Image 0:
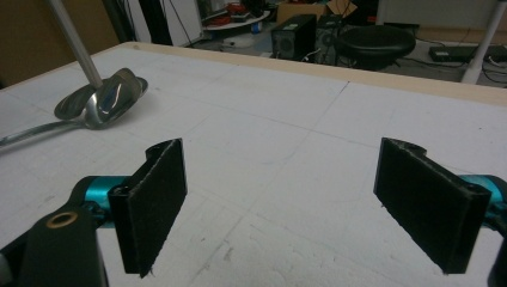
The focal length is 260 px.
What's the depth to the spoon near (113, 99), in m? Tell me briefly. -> Depth: 0.355 m.
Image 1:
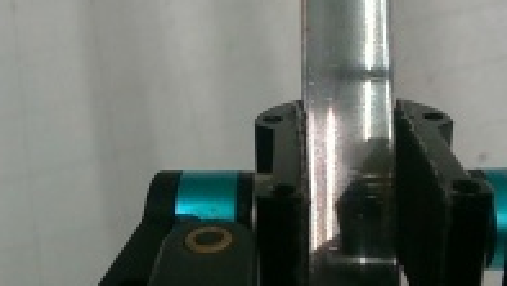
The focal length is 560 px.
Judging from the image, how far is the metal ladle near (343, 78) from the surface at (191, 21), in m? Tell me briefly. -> Best guess: 0.092 m.
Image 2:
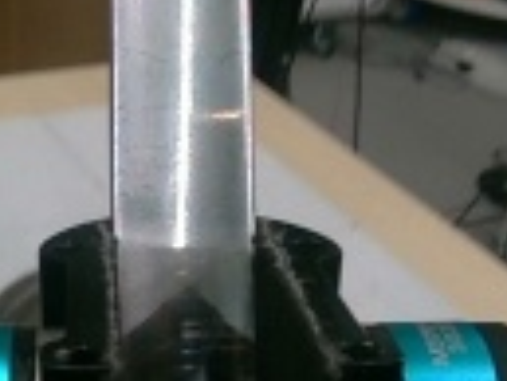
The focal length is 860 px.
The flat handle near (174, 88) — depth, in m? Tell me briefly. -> 0.103 m.
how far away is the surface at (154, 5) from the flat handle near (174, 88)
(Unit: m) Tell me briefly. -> 0.011 m or so.
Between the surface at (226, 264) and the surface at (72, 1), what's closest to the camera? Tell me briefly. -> The surface at (226, 264) is nearer.
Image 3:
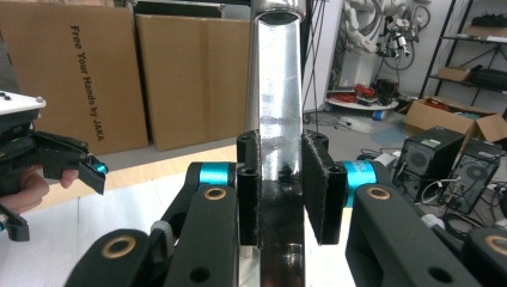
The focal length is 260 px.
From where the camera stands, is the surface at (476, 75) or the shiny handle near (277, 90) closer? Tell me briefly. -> The shiny handle near (277, 90) is closer.
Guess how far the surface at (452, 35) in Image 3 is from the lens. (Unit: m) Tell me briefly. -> 2.526 m from the camera.
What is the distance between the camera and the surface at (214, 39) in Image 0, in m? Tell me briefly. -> 2.928 m.
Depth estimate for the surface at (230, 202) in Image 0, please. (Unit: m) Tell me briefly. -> Estimated at 0.226 m.
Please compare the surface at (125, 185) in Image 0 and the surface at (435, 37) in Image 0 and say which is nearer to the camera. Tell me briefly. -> Should be the surface at (125, 185) in Image 0.
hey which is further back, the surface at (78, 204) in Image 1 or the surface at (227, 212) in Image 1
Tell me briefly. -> That would be the surface at (78, 204) in Image 1.
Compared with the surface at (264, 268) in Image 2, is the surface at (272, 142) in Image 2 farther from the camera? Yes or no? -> Yes.
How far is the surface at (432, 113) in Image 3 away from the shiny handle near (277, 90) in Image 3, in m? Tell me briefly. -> That's roughly 2.626 m.
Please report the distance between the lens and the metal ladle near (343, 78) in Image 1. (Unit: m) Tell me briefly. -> It's about 0.098 m away.
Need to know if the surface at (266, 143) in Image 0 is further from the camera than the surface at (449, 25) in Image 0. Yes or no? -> No.
